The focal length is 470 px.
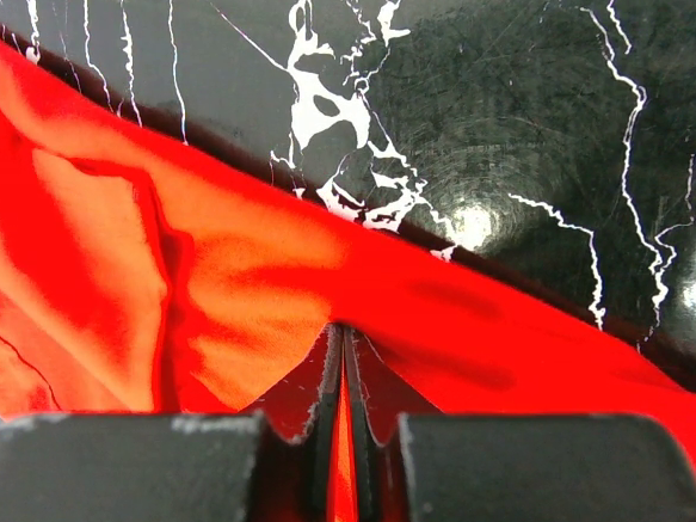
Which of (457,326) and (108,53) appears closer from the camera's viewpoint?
(457,326)

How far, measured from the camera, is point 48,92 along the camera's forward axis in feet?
0.647

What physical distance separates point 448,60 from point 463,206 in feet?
0.118

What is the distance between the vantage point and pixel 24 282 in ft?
0.719

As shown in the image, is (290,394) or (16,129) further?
(16,129)

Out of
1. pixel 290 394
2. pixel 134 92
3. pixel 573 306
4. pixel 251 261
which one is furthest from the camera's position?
pixel 134 92

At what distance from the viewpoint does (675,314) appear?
10.2 cm

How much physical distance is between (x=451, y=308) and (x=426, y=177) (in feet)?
0.118

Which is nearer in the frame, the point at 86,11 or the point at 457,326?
the point at 457,326

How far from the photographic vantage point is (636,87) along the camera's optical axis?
0.318 ft

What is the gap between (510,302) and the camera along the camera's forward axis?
11.9 centimetres

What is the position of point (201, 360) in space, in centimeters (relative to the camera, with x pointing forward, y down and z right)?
(18.1, 3.9, -5.7)

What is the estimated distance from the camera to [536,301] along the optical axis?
0.116 m

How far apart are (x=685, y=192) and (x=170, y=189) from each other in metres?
0.152

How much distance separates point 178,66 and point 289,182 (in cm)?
6.1

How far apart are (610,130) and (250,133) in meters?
0.105

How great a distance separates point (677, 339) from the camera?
103 mm

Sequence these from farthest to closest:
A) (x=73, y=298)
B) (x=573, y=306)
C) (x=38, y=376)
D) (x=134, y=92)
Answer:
(x=38, y=376)
(x=73, y=298)
(x=134, y=92)
(x=573, y=306)

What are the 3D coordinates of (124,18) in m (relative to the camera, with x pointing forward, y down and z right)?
(0.175, -0.090, -0.083)

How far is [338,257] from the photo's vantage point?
0.139 metres

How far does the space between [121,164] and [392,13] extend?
0.380ft

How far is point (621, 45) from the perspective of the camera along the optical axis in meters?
0.097

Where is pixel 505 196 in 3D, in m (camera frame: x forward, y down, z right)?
(0.116, -0.016, 0.039)
